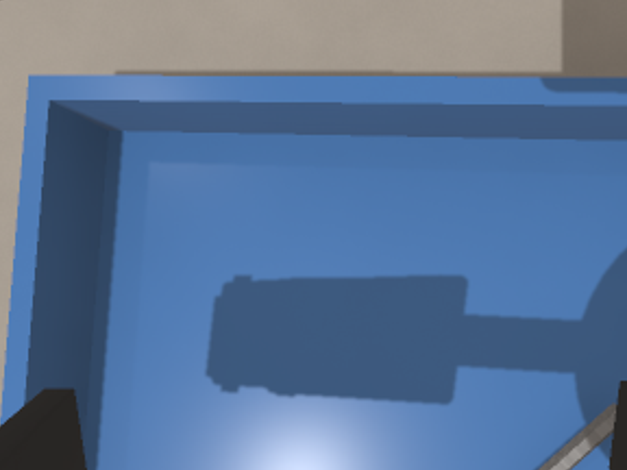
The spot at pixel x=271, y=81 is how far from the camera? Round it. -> 14 cm.
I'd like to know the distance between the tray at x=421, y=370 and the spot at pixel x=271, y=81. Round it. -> 8 cm.
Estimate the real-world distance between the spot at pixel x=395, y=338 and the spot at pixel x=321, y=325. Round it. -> 2 cm.
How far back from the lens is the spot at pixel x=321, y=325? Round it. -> 16 cm.
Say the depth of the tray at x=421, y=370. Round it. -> 15 cm.
